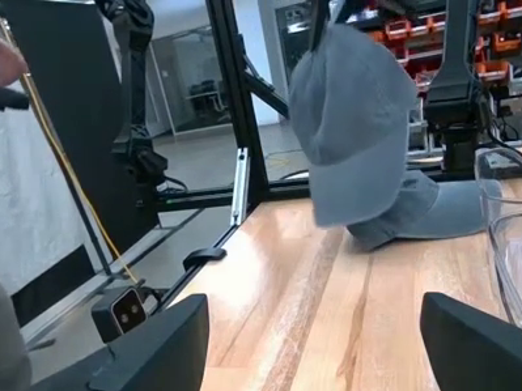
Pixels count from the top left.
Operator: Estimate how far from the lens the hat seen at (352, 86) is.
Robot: 45.0 cm
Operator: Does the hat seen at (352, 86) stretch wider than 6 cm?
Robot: yes
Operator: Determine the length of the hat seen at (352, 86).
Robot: 20.7 cm
